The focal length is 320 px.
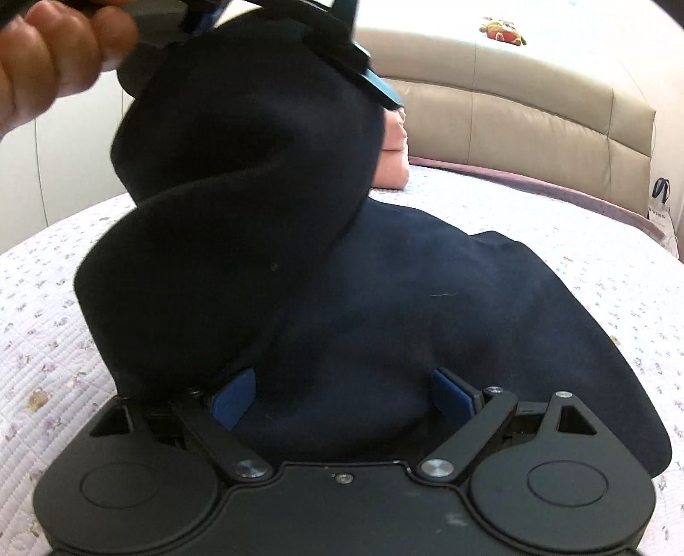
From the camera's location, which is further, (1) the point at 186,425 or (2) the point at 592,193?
(2) the point at 592,193

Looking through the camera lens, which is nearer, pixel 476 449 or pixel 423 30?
pixel 476 449

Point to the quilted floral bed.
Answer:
[578, 257]

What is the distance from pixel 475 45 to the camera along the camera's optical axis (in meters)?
0.838

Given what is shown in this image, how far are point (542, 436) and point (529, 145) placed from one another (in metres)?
1.261

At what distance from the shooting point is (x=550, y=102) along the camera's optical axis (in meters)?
0.880

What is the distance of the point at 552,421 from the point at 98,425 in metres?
0.124

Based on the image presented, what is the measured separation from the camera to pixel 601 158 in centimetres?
90.5

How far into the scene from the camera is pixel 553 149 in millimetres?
941

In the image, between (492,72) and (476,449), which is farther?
(492,72)

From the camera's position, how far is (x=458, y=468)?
0.184 feet

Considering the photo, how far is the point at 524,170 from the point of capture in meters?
0.987

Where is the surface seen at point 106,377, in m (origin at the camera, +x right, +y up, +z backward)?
(-0.177, -0.057, -0.182)

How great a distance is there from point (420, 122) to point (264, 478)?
120.0 centimetres

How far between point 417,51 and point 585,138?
75.2cm

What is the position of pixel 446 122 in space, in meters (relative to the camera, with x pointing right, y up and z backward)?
(0.361, 0.643, -0.987)

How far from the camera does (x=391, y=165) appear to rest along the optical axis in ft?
1.974

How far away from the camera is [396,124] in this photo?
57.1 cm
